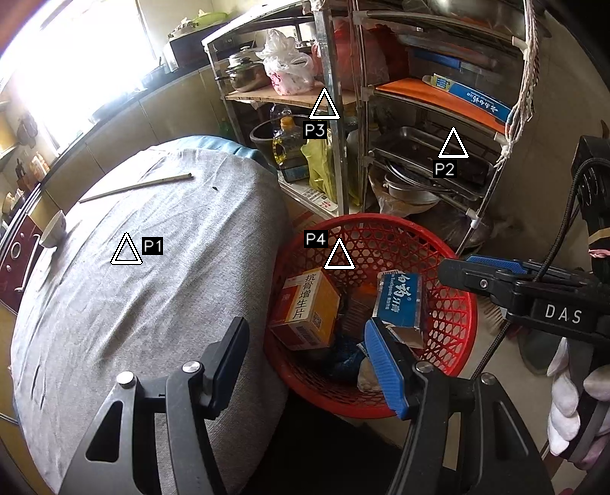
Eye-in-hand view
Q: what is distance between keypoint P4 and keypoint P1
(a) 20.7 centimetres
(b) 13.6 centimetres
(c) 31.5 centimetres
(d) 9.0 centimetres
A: (c)
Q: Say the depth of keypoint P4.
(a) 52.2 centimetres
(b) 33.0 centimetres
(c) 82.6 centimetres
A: (b)
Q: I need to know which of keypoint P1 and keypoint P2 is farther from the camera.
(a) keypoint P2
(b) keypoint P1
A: (a)
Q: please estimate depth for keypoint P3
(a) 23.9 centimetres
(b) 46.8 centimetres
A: (b)
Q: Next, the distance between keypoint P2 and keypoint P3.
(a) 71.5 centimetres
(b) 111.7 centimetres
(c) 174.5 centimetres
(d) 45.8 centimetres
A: (d)
